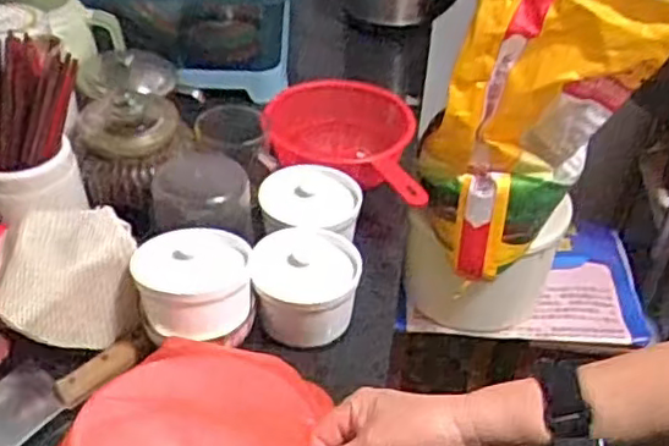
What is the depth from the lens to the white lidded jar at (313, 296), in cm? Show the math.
Opposite edges: (306, 228), (306, 350)
Real span parallel to the image plane ~ 12.5 cm
Apparent span = 350 - 228 = 122 px
Focal length ~ 790 px
Depth = focal length * real span / apparent span = 790 * 12.5 / 122 = 80.9 cm
